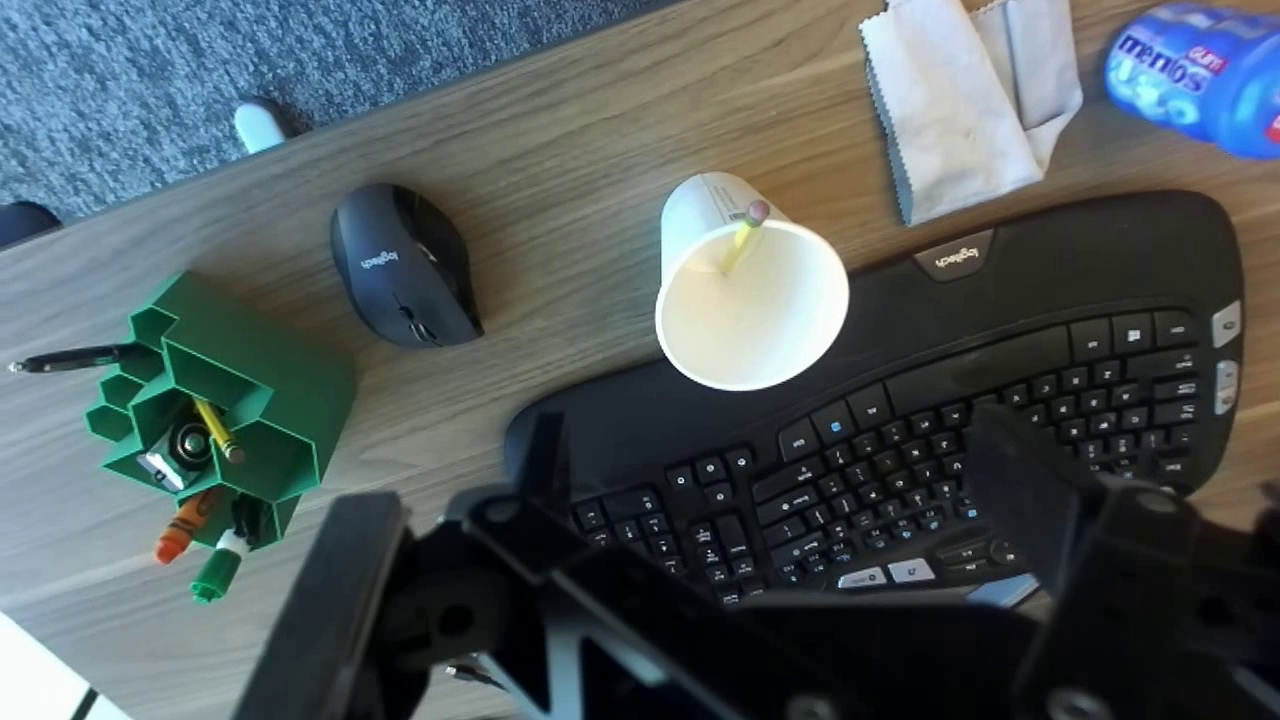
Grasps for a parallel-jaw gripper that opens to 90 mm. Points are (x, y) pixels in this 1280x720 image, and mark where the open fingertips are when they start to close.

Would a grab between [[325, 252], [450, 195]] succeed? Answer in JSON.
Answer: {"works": true}

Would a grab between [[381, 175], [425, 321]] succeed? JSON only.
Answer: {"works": false, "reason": "finger_hits_object"}

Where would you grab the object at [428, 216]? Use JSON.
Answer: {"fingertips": [[328, 255], [490, 288]]}

